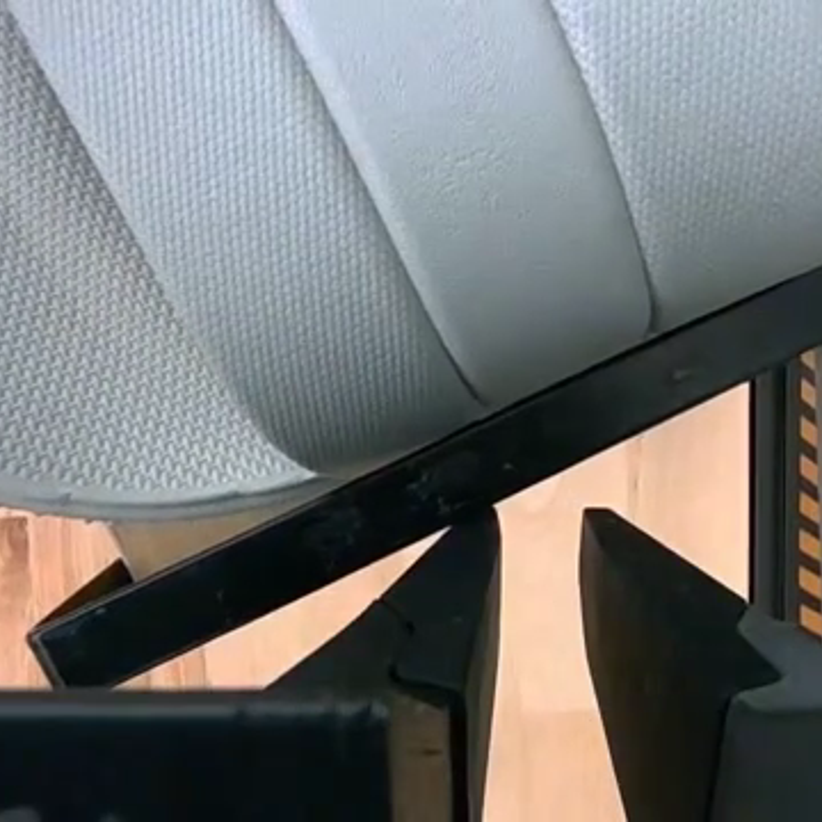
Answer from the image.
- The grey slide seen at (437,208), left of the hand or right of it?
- left
